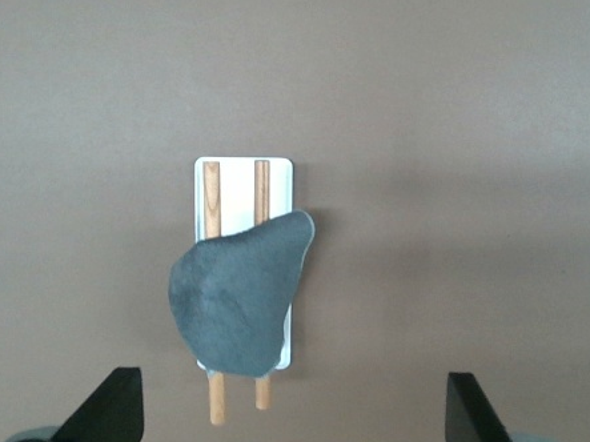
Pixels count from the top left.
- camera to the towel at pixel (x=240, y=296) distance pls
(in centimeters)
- The camera is 46.2 centimeters from the towel at pixel (x=240, y=296).
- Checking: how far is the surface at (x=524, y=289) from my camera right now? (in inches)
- The camera is 23.2 inches from the surface at (x=524, y=289).
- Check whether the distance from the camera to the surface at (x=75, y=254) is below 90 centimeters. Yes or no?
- yes
